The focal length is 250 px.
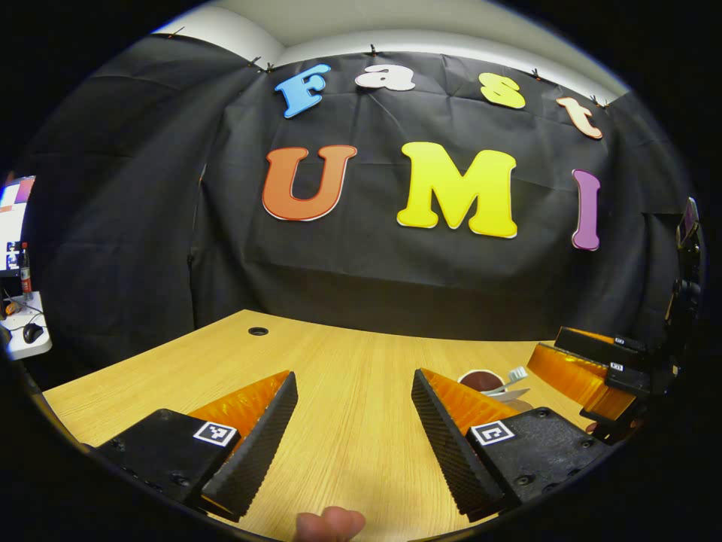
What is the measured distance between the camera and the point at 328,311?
653 mm

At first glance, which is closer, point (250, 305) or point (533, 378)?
point (533, 378)

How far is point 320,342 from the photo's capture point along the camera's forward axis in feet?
1.650

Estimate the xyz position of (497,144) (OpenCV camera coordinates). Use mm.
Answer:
(421, -445, 559)

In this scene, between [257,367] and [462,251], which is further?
[462,251]

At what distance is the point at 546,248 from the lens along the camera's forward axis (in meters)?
0.551

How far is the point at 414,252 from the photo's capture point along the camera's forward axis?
0.618 meters

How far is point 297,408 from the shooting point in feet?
0.875

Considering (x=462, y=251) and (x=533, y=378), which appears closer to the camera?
(x=533, y=378)

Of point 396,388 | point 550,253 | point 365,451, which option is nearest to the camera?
point 365,451

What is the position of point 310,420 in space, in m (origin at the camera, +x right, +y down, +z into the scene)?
(-0.064, 0.215, 0.246)

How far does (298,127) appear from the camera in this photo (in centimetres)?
64.7

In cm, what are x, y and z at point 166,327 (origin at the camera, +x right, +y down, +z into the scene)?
(-58.5, 18.9, 52.9)

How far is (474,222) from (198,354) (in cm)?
72.9

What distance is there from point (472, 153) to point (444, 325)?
1.880 feet

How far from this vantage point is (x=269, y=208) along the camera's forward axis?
0.660 metres

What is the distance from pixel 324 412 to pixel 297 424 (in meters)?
0.046

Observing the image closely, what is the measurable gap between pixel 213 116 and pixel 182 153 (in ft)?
0.697

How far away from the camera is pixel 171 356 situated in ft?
0.991

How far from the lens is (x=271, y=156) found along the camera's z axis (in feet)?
2.144

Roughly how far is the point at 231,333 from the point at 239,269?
10.56 inches

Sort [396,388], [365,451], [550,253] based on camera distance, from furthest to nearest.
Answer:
[550,253] > [396,388] > [365,451]

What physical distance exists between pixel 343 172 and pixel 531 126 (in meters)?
0.710
